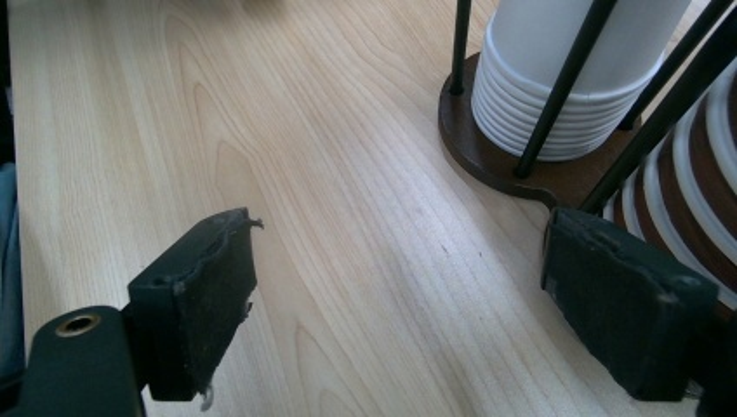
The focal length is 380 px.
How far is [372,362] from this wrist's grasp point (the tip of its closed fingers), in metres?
0.080

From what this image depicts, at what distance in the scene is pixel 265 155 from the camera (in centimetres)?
22.5

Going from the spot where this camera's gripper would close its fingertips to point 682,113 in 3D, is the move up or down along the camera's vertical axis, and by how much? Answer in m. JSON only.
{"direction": "up", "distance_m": 0.034}

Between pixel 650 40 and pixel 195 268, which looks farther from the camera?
pixel 650 40

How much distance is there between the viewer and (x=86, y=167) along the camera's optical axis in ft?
0.770

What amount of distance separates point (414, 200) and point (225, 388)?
12.7cm

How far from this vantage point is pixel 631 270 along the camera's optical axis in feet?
0.220

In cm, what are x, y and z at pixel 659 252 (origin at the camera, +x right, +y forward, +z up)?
(5.5, 7.1, -0.8)

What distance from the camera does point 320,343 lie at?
172mm

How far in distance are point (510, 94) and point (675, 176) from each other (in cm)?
7.9

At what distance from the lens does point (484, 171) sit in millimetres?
194

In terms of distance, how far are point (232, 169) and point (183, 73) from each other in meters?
0.098

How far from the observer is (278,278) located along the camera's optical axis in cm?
18.8

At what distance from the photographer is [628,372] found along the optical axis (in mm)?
69

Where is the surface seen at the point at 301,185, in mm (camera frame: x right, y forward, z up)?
(-37, 213, 14)

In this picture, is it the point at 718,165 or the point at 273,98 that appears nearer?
the point at 718,165

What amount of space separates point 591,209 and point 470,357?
0.079 metres

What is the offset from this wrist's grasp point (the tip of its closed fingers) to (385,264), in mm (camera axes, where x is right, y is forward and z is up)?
(0, 74, -19)

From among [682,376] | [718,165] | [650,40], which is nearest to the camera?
[682,376]

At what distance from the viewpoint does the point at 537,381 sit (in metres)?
0.157

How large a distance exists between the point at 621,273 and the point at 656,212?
0.188ft

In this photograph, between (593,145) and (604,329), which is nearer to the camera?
(604,329)

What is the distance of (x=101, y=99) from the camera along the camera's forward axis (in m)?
0.261

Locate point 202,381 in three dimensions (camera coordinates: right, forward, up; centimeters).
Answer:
(-3.2, 7.3, -3.3)

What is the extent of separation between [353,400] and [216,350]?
3.92 inches

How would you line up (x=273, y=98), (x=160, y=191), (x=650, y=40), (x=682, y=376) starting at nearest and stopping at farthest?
(x=682, y=376), (x=650, y=40), (x=160, y=191), (x=273, y=98)

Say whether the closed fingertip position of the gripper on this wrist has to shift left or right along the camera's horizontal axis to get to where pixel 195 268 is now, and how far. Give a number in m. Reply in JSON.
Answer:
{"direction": "left", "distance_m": 0.041}
